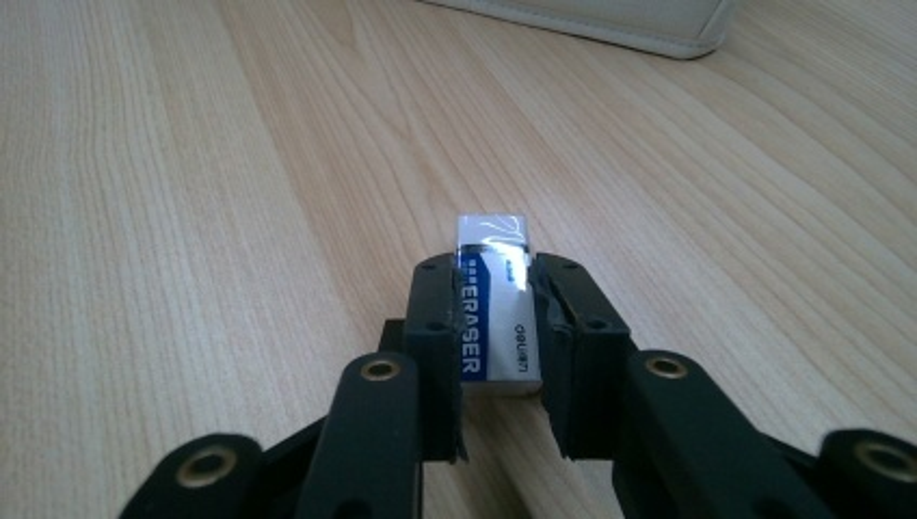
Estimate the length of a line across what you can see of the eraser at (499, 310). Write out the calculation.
Physical span ≈ 3.6 cm
Edge pixels: (496, 216), (502, 395)
Span in pixels = √((502 - 496)² + (395 - 216)²) = 179 px
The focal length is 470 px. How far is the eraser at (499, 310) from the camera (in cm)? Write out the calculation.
Depth = focal length · physical span / span in pixels = 470 · 3.6 / 179 = 9.5 cm
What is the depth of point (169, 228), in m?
0.128
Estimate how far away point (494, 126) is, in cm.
15.0
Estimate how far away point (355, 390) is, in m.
0.062
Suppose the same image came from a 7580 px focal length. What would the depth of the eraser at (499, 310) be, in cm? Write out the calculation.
Depth = focal length · physical span / span in pixels = 7580 · 3.6 / 179 = 152.4 cm
